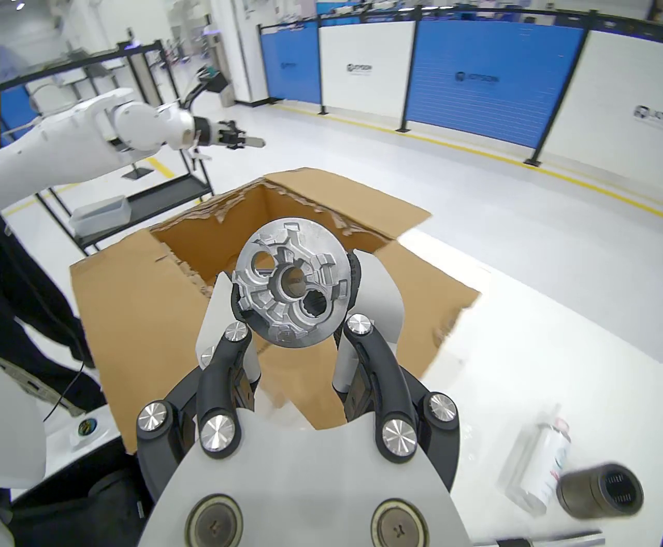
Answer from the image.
Measured in 3D, the distance from the silver metal hub seen at (292, 282) to the white bottle seen at (538, 461) is 35.9 centimetres.
By my estimate, the white bottle seen at (538, 461) is 24.7 centimetres from the camera.
The open cardboard box seen at (217, 243) and pixel (159, 262) sit about 16.8 centimetres from each other.
Between the open cardboard box seen at (217, 243) and the silver metal hub seen at (292, 282), the more distant from the lens is the open cardboard box.
Comparing pixel (326, 432) with pixel (238, 90), the nearer to the camera is pixel (326, 432).
The extra depth of pixel (260, 90) over pixel (159, 262) is 404.4 centimetres.
The estimated depth of pixel (414, 100) from the camera is 270.5 centimetres.
